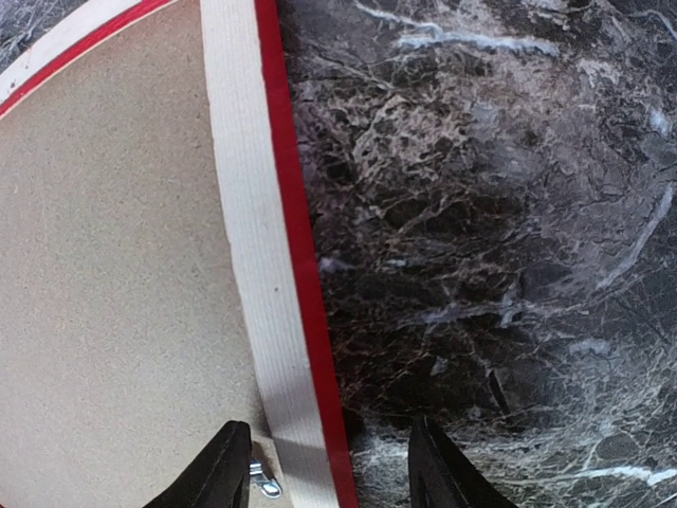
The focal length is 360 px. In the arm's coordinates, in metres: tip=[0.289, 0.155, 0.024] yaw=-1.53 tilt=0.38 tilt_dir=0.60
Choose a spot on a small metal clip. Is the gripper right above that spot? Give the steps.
Small metal clip: pixel (269, 486)
Where the gripper would land: (334, 426)
Error right in the image ≈ -0.027 m
Error up in the image ≈ -0.037 m
Image right, in the arm's axes = (cos(yaw), sin(yaw)) = (cos(-1.53), sin(-1.53)) = (0.041, -0.999)
Image up, in the arm's axes = (-sin(yaw), cos(yaw)) = (0.999, 0.041)
Move = error right × image right + error up × image up = -0.027 × (0.041, -0.999) + (-0.037) × (0.999, 0.041) = (-0.038, 0.025) m
Target = tip + move = (0.289, 0.155) + (-0.038, 0.025) = (0.251, 0.180) m
Length of the move = √((-0.038)² + 0.025²) = 0.045 m
Lined up (within 0.02 m)? 0.045 ≥ 0.02, so no
